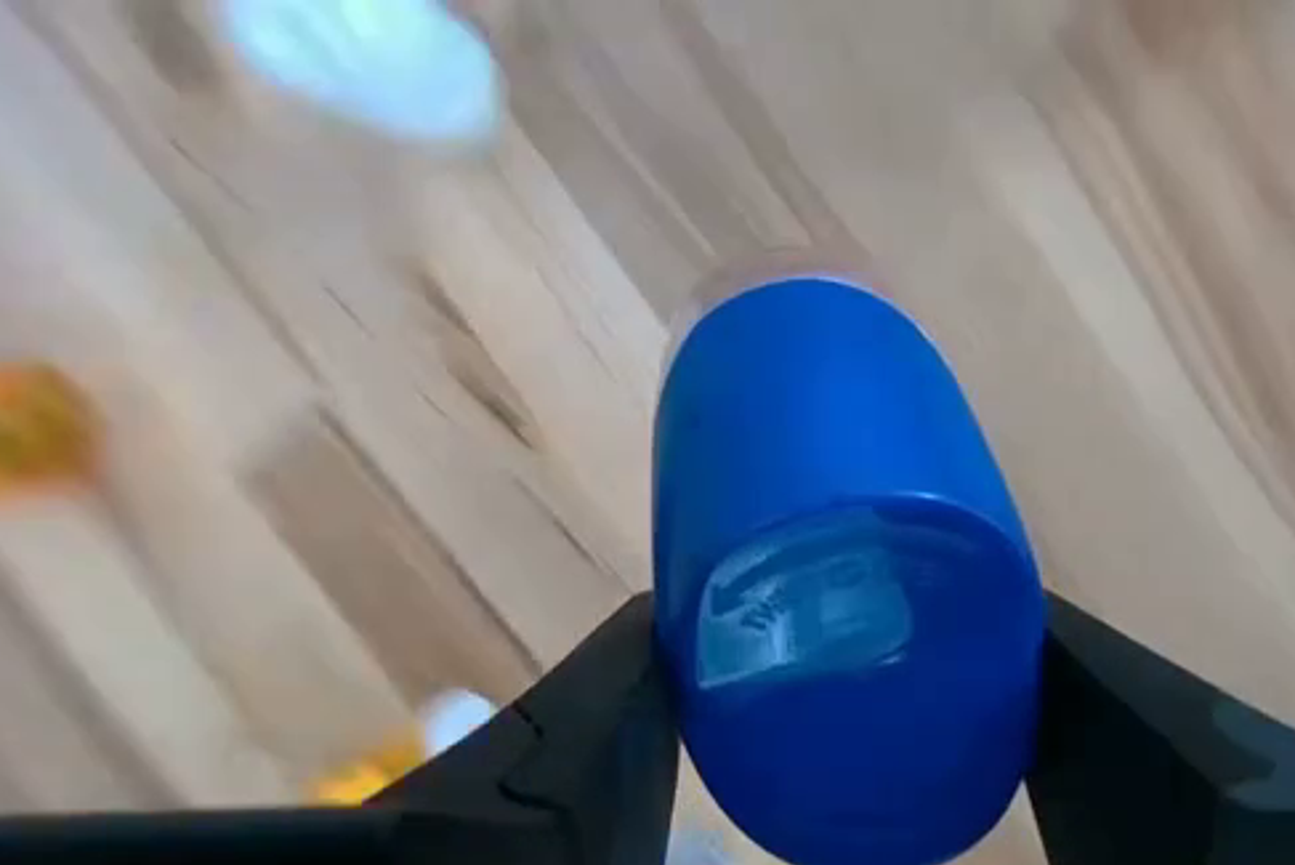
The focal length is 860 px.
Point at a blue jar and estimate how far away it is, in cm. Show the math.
Position in the image: (846, 576)
Endpoints: (657, 626), (1022, 529)
Span in the image = sqrt((1022 - 657)^2 + (626 - 529)^2) = 378 px
Real span: about 3.7 cm
Depth = focal length * real span / span in the image = 860 * 3.7 / 378 = 8.4 cm
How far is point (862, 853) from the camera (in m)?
0.093
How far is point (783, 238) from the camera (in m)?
0.223
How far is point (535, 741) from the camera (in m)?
0.067
